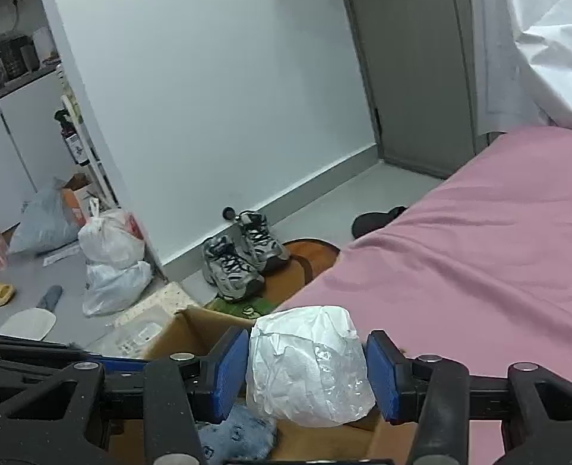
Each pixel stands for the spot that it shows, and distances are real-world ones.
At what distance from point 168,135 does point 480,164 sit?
3.199 feet

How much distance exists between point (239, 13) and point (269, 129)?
0.397 m

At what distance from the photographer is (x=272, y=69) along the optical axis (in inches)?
54.24

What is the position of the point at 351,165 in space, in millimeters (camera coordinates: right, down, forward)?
(249, -253, 1659)

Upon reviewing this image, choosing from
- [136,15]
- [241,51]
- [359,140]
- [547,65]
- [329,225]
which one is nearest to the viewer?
[547,65]

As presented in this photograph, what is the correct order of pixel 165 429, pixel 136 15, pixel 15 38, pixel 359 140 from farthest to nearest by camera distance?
pixel 15 38 → pixel 359 140 → pixel 136 15 → pixel 165 429

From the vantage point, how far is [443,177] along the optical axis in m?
1.484

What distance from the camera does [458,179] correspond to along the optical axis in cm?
50.7

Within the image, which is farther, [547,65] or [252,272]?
[252,272]

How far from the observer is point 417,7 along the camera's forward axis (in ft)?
3.972

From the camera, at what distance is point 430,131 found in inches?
57.21

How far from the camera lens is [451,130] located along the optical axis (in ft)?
4.505

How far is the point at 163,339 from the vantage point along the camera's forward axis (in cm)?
27.5

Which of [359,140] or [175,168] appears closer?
[175,168]

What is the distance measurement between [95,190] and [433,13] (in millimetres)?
1328

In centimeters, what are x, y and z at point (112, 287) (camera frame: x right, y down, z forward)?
(-53.3, 16.9, 128.5)

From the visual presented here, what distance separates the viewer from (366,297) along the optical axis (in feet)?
1.263

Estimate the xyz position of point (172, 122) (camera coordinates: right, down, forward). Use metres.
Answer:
(-0.337, -0.324, 1.259)

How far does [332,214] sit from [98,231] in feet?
2.492

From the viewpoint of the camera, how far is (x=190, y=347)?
0.960ft

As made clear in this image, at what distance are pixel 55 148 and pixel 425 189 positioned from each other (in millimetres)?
1864

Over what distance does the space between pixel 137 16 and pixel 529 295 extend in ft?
3.903
